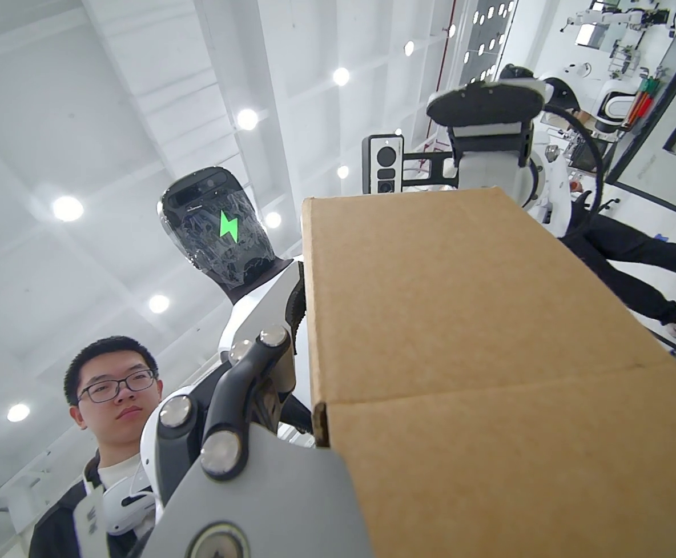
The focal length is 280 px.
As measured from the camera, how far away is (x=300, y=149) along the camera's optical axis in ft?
14.97

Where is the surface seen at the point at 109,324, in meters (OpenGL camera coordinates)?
(-3.578, -0.726, -4.130)

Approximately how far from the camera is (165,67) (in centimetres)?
315.3

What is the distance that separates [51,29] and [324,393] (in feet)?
15.00

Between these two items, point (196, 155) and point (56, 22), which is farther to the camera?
point (196, 155)

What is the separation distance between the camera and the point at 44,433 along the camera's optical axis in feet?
13.28

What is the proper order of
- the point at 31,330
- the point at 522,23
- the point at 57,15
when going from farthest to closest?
the point at 522,23 → the point at 31,330 → the point at 57,15

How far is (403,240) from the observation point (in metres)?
0.10

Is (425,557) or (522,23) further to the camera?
(522,23)

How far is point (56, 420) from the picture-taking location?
162.03 inches

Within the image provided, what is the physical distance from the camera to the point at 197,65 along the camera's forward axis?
336.6cm

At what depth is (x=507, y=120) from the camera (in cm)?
15.2

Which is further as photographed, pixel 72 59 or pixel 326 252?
pixel 72 59

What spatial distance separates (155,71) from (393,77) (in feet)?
13.96

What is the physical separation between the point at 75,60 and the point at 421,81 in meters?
6.05

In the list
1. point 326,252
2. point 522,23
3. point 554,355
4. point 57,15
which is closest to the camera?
point 554,355

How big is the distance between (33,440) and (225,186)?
6465 millimetres

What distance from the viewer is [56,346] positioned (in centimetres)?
377.3

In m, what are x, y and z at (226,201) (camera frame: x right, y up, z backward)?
(-0.205, 0.139, -0.486)

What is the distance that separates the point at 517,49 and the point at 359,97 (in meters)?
3.36

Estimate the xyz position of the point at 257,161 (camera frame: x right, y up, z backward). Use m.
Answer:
(-1.331, 1.882, -4.341)

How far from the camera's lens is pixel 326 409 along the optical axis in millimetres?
62

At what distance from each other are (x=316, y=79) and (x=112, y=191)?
134.68 inches
